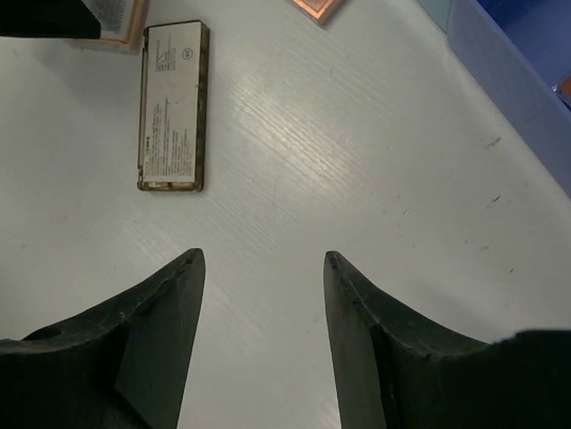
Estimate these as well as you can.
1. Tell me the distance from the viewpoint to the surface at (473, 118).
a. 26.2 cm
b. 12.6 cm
a.
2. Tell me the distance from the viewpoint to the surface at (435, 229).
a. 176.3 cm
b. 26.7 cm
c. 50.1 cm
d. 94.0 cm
b.
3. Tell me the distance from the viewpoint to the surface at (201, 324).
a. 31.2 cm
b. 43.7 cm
a.
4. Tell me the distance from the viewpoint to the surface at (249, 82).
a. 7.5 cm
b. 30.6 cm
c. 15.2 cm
b.
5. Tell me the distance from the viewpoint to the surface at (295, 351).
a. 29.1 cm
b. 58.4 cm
a.
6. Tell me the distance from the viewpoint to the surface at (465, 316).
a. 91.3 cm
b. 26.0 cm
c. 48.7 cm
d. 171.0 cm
b.
